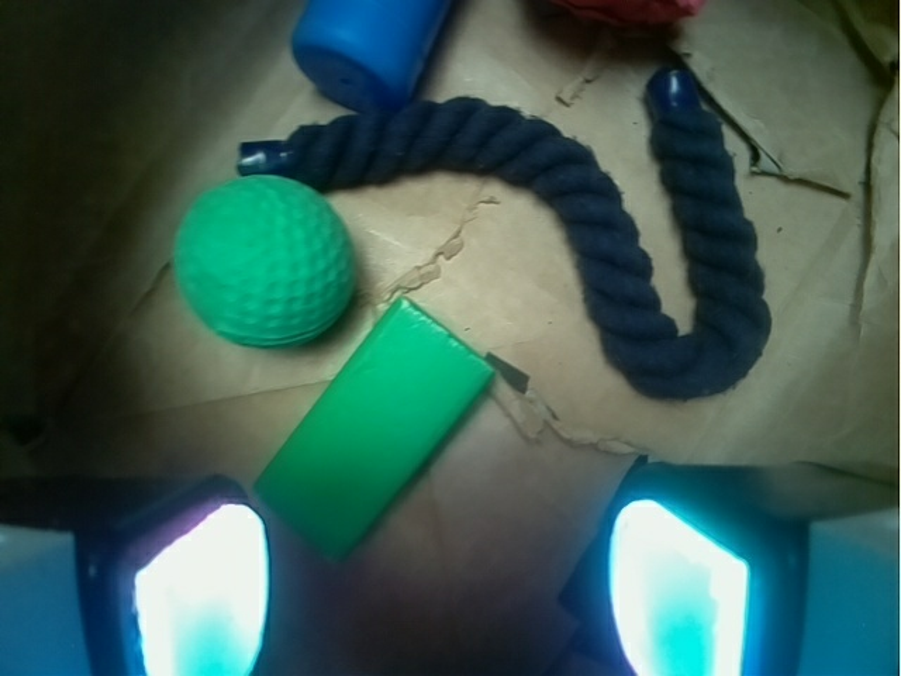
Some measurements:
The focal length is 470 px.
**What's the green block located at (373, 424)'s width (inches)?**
~1.2 inches

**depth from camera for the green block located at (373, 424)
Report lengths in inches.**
~4.4 inches

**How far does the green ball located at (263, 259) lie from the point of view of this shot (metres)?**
~0.095 metres

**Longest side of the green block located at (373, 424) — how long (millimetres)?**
~62 millimetres

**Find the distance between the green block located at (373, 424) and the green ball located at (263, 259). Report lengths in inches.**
~1.8 inches

